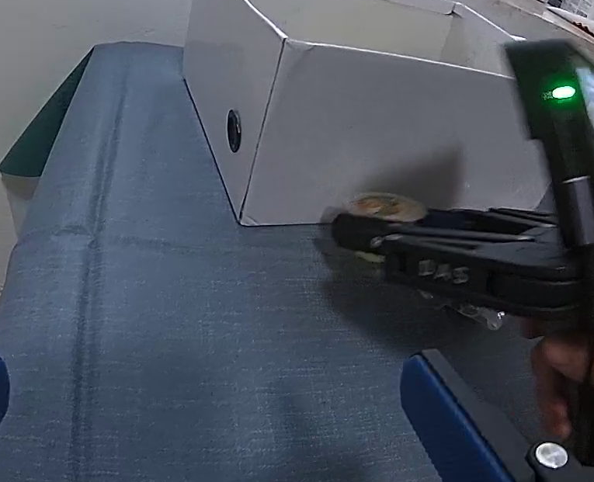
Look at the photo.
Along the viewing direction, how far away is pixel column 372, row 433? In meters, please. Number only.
0.209
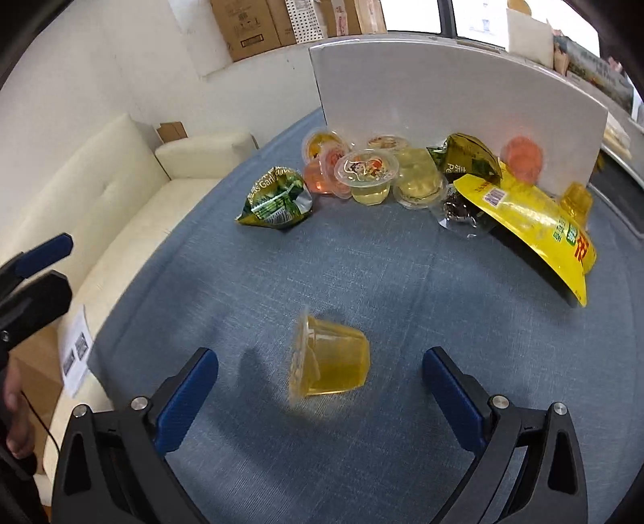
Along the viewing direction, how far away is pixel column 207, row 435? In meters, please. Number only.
0.109
